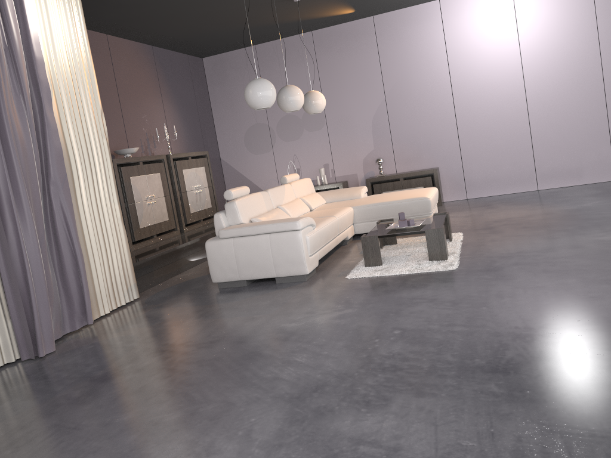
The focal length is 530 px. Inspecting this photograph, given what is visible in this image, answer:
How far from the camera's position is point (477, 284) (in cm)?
360

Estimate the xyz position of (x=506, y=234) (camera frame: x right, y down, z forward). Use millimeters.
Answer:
(1929, 299, 5063)

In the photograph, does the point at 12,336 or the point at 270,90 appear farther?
the point at 270,90

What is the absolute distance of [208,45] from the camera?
8259 mm

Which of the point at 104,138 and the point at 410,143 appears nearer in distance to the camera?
the point at 104,138

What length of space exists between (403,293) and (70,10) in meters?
3.64

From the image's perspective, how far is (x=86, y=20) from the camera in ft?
20.0

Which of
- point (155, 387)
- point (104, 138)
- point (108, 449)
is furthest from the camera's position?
point (104, 138)

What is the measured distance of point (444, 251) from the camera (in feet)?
14.3

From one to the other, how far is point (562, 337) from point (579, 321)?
230mm

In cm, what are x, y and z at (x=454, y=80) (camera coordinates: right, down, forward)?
(223, -182, 787)

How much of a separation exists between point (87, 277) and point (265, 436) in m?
2.80

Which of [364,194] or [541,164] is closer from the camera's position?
[364,194]

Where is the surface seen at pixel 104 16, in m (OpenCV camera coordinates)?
(-2.31, -2.13, 6.06)

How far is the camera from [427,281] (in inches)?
153

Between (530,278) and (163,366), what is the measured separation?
7.88ft

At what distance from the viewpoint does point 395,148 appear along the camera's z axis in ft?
27.2

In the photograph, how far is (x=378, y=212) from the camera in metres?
6.04

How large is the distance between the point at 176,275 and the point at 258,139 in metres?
3.77

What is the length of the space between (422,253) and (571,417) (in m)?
2.95

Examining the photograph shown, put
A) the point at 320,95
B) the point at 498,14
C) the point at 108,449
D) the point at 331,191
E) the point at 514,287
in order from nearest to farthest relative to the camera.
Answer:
the point at 108,449 → the point at 514,287 → the point at 320,95 → the point at 331,191 → the point at 498,14

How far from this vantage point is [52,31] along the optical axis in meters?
4.28

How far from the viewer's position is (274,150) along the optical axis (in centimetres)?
891
